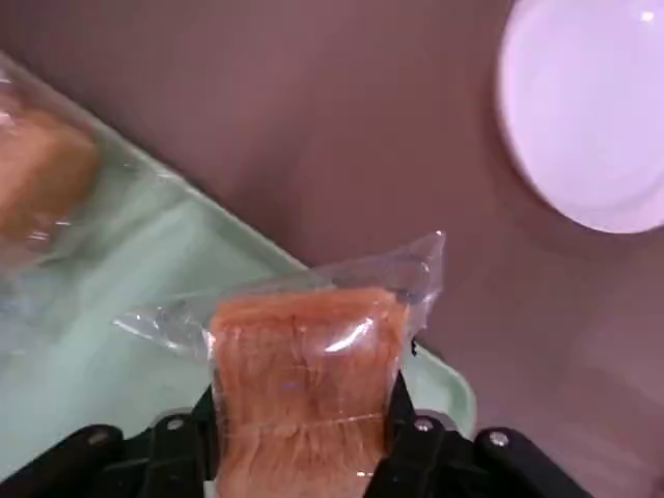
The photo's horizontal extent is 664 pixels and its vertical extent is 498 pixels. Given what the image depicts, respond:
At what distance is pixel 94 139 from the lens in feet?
0.638

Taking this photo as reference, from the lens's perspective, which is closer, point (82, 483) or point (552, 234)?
point (82, 483)

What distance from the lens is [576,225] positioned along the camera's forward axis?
0.269 meters

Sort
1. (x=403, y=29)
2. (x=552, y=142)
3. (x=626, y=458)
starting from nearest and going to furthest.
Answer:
(x=403, y=29) → (x=552, y=142) → (x=626, y=458)

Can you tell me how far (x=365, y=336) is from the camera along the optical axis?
0.119 meters

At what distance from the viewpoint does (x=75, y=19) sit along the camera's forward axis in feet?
0.631

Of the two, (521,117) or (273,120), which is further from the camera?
(521,117)

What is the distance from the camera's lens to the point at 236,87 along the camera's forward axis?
0.695ft

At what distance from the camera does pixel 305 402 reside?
11.8cm

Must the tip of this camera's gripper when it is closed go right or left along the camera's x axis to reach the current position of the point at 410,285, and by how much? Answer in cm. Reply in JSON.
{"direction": "right", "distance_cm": 5.3}

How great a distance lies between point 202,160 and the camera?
0.691 ft

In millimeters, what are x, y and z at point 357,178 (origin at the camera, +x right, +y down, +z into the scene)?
(14, -43, 231)

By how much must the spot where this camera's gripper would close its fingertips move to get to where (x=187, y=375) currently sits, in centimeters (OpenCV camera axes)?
(-7.1, 1.4, 6.0)

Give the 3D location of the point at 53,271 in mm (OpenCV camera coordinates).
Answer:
(-139, 8, 197)

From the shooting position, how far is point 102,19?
0.195 meters

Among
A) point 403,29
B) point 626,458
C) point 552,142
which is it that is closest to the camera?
point 403,29

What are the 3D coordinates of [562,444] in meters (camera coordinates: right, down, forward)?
(0.161, 0.134, 0.280)

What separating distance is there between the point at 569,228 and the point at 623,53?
117 millimetres

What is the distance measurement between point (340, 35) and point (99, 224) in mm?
163

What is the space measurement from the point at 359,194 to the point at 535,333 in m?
0.153

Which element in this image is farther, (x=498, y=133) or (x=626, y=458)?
(x=626, y=458)

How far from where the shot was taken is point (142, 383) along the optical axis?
0.692 ft

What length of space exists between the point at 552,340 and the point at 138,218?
268 mm

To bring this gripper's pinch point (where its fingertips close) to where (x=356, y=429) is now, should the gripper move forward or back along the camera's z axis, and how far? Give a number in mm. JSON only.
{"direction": "back", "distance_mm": 36}

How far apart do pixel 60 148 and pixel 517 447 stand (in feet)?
0.667

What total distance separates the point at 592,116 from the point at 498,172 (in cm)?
7.4

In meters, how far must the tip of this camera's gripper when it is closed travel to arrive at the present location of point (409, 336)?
0.085
